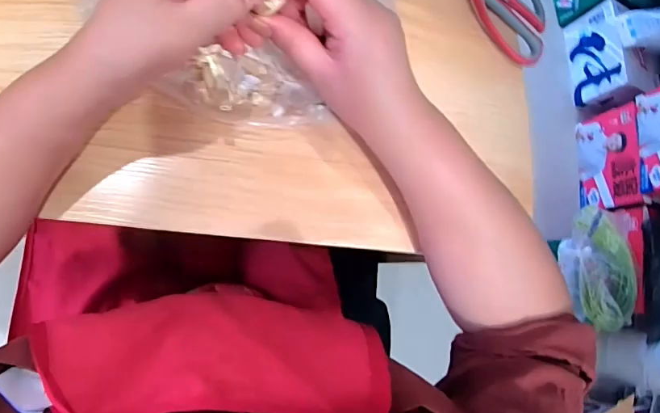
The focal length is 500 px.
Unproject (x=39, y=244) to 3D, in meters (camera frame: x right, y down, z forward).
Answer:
(-0.332, 0.045, 0.500)

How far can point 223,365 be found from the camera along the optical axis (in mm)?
269

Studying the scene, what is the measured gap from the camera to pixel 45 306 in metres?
0.49

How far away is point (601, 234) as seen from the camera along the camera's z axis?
110.7cm

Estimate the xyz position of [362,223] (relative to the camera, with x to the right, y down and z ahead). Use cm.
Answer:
(2.3, 1.2, 35.6)

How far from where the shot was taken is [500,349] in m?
0.32

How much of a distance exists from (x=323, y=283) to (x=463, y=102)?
29.2cm

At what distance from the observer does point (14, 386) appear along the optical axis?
0.684 feet

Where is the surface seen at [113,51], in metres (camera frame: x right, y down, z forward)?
(-0.104, -0.079, 0.222)

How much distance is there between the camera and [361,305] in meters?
0.61

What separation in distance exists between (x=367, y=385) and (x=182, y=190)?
17.4 cm

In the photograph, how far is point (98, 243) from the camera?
520 millimetres

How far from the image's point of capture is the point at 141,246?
54.2cm

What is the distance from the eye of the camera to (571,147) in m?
1.46
